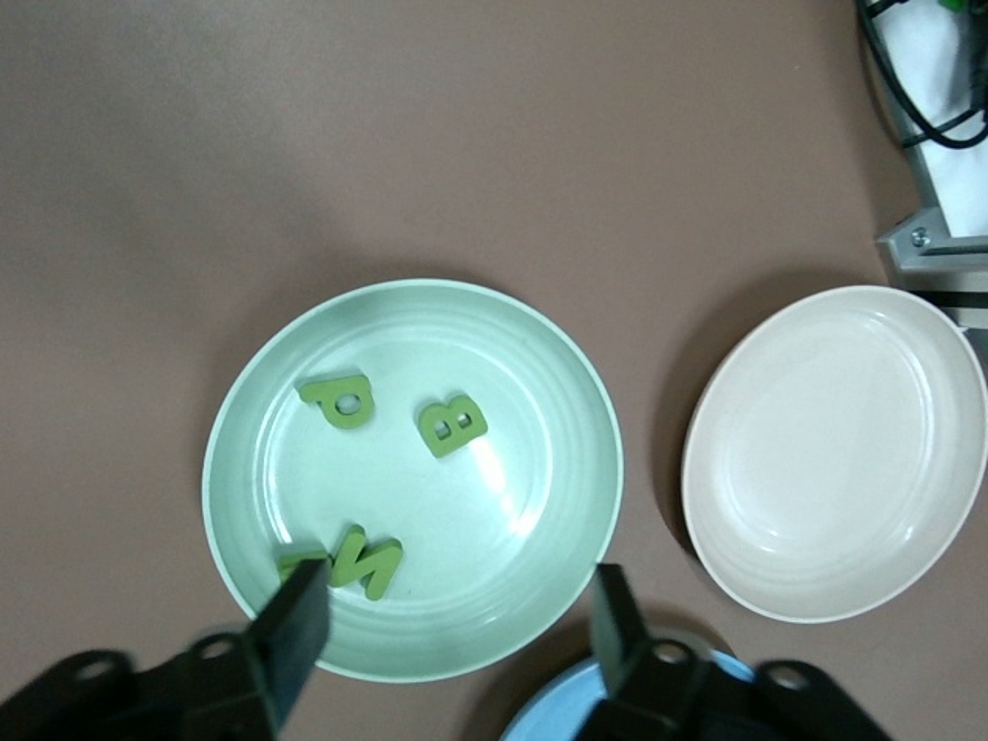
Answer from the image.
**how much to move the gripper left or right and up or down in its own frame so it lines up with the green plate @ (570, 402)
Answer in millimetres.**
46mm right, 38mm up

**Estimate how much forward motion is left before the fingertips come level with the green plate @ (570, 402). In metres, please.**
0.140m

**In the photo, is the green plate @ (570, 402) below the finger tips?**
no

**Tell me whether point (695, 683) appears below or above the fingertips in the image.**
below

